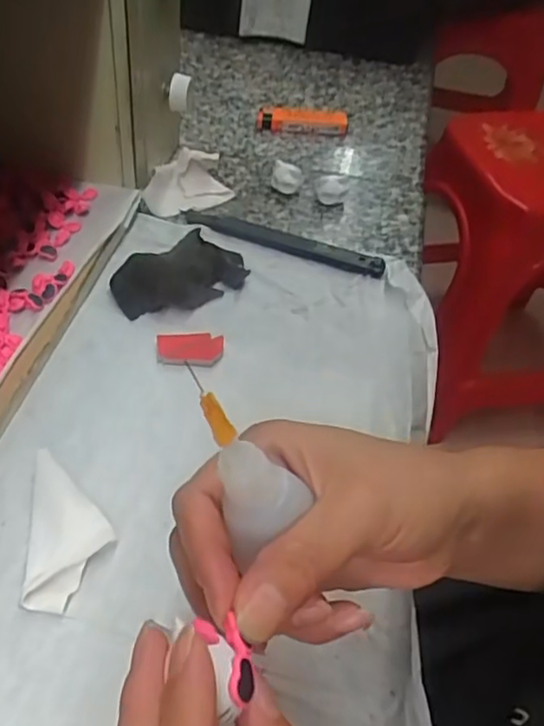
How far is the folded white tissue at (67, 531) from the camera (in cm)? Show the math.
Endpoints: (46, 448), (28, 610)
Actual size ≈ 7.7 cm
Size in pixels = √((46 − 28)² + (610 − 448)²) = 163 px
Focal length ≈ 650 px
Distance = focal length × actual size / size in pixels = 650 × 7.7 / 163 = 30.7 cm
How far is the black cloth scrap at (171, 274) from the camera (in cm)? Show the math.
Endpoints: (117, 305), (239, 254)
Actual size ≈ 8.5 cm
Size in pixels = √((239 − 117)² + (305 − 254)²) = 132 px
Distance = focal length × actual size / size in pixels = 650 × 8.5 / 132 = 41.9 cm
